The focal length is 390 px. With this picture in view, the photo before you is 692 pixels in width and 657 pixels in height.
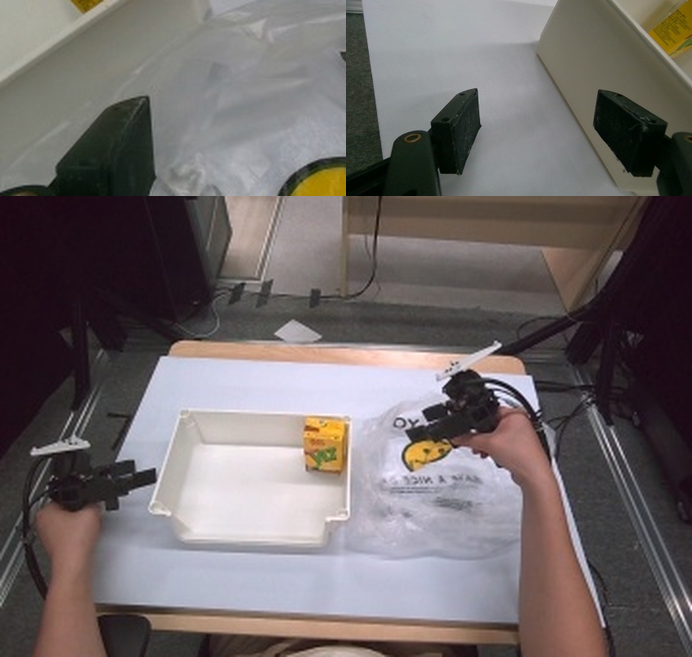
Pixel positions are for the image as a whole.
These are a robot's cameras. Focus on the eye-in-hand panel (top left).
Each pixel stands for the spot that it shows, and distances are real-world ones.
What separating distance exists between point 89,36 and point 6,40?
0.14 meters

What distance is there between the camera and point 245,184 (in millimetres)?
207

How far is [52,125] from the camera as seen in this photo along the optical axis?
0.787ft

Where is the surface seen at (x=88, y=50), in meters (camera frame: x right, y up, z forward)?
(-0.040, 0.023, 0.201)

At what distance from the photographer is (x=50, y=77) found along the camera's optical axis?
0.20m

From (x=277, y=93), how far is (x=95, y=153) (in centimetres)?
15.2

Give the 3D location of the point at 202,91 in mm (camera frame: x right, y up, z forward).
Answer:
(17, 3, 217)

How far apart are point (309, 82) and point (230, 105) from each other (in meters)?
0.05

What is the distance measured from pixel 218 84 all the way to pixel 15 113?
105mm

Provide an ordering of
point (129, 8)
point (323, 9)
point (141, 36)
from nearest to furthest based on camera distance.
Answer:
1. point (323, 9)
2. point (129, 8)
3. point (141, 36)

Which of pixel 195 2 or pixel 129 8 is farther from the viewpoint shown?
pixel 195 2

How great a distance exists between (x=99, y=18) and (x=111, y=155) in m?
0.12

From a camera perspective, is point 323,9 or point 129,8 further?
point 129,8

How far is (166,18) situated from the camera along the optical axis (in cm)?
21.5

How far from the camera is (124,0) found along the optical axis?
185 mm

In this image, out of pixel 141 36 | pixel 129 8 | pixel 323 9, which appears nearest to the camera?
pixel 323 9

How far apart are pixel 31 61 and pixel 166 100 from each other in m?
0.07

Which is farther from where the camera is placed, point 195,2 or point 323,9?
point 195,2

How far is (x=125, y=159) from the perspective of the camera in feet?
0.27

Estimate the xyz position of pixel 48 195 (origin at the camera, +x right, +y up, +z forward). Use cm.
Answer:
(-2.2, -1.7, 7.3)

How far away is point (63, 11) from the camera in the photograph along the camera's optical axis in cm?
30.3

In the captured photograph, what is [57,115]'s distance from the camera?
23.4 centimetres

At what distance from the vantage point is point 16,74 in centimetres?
18.8
